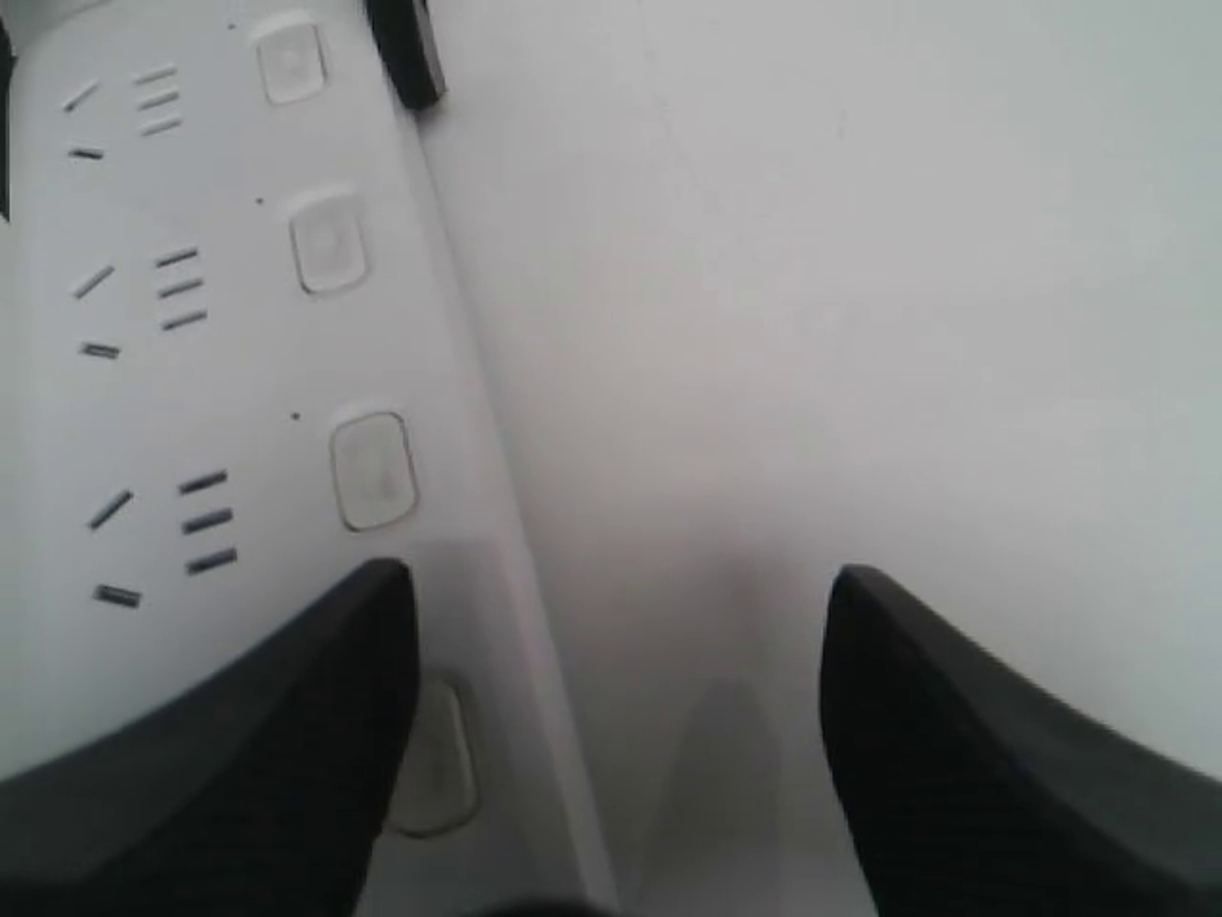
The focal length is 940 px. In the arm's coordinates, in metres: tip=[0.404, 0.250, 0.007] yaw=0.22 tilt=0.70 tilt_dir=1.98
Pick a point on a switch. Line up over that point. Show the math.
Switch: at (371, 459)
Where the gripper would land: (645, 695)
Gap right in the image ≈ -0.039 m
Gap up in the image ≈ 0.032 m
Image right, in the arm's axes = (cos(yaw), sin(yaw)) = (cos(0.22), sin(0.22)) = (0.976, 0.218)
Image up, in the arm's axes = (-sin(yaw), cos(yaw)) = (-0.218, 0.976)
Move = gap right * image right + gap up * image up = -0.039 * (0.976, 0.218) + 0.032 * (-0.218, 0.976) = (-0.045, 0.023) m
New position = tip + move = (0.404, 0.250) + (-0.045, 0.023) = (0.359, 0.273) m
Distance to move = sqrt((-0.045)^2 + 0.023^2) = 0.051 m
Lined up before the move (within 0.02 m)? 0.051 >= 0.02, so no
